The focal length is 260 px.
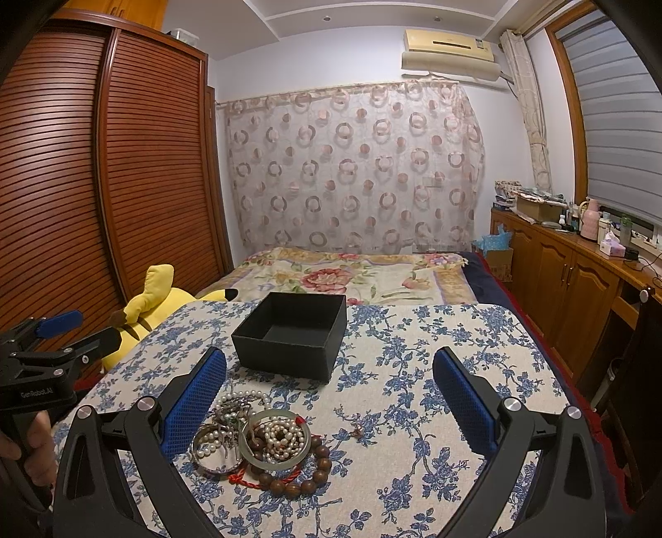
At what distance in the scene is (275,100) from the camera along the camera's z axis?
1848mm

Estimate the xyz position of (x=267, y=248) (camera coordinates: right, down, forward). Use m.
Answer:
(-0.598, -0.291, 2.414)

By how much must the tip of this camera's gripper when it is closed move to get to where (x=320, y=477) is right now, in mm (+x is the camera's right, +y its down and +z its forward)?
(-9, 136, 44)

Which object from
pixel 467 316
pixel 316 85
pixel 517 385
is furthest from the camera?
pixel 316 85

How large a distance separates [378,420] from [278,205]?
222.0 cm

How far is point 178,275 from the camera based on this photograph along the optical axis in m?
1.087

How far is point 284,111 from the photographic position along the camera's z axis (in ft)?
6.188

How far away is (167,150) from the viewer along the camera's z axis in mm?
922

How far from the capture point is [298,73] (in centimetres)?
173.4

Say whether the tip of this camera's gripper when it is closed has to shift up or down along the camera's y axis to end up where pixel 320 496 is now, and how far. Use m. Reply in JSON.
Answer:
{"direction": "down", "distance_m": 0.153}

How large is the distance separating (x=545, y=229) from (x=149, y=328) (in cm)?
198.9

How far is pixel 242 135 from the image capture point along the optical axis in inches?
79.12

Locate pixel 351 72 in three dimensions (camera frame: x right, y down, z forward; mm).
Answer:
(185, -1793, 1670)

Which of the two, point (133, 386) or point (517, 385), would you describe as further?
point (133, 386)

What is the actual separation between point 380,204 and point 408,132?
0.688m

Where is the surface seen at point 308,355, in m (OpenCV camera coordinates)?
(-0.024, 0.088, 0.285)

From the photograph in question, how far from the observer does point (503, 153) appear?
5.508ft

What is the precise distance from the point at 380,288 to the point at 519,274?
1173 millimetres

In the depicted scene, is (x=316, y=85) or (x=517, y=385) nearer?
(x=517, y=385)

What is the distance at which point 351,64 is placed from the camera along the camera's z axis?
5.369 feet

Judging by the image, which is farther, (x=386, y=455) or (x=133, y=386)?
(x=133, y=386)

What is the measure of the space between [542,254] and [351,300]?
4.152 ft

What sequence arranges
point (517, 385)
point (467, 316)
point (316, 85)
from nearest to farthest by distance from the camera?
point (517, 385), point (467, 316), point (316, 85)

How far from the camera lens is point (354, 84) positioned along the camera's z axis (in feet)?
5.580

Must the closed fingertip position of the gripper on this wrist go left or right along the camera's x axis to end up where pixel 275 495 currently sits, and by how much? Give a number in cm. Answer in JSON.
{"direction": "left", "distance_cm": 5.0}

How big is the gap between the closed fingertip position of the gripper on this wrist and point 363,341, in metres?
0.250

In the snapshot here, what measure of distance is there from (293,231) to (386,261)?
3.702ft
